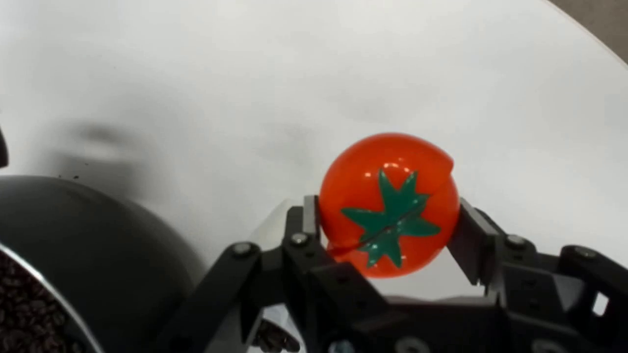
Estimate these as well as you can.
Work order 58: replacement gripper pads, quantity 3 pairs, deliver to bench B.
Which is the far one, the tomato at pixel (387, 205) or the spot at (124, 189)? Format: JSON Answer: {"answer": "spot at (124, 189)"}
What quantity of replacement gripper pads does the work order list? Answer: The work order lists 3 pairs of replacement gripper pads.
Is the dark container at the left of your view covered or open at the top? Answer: Open
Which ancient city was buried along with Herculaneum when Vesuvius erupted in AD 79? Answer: Pompeii
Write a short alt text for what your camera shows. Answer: A black gripper holds a toy-like tomato above a white table, next to a dark container.
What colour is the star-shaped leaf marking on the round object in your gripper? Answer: Dark green
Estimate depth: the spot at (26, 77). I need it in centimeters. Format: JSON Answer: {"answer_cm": 25.3}
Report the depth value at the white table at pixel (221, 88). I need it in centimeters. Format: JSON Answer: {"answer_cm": 23.4}
